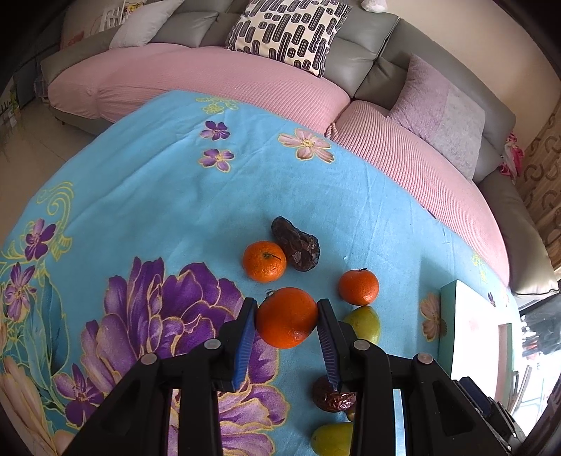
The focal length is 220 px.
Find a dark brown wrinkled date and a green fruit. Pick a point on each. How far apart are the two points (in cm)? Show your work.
Dark brown wrinkled date: at (301, 247), depth ≈ 18.2 cm
Green fruit: at (363, 319), depth ≈ 16.6 cm
Offset in the image plane ≈ 8.0 cm
Depth offset = 18.2 - 16.6 = 1.6 cm
Total distance = √(offset in the image plane² + depth offset²) = √(8.0² + 1.6²) = 8.2 cm
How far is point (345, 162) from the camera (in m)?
0.31
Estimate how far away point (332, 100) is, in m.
0.53
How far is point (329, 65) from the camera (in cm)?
60.0
